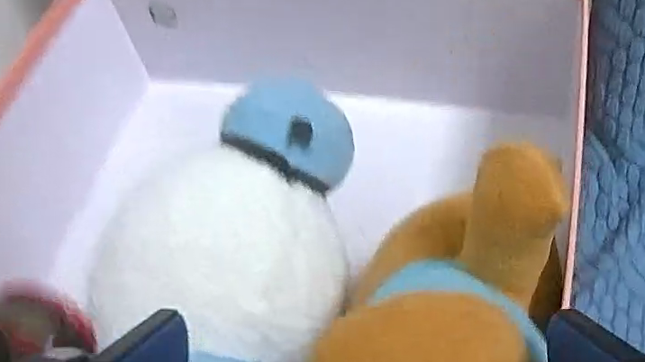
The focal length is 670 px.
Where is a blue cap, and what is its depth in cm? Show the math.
Location: (290, 126)
Endpoints: (239, 97), (352, 160)
Size in the image = sqrt((352 - 239)^2 + (160 - 97)^2) = 129 px
Real size ≈ 6.3 cm
Distance from the camera = focal length * real size / size in the image = 670 * 6.3 / 129 = 32.7 cm
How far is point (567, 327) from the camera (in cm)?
12.4
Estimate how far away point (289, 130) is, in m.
0.311
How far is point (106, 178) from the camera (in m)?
0.446
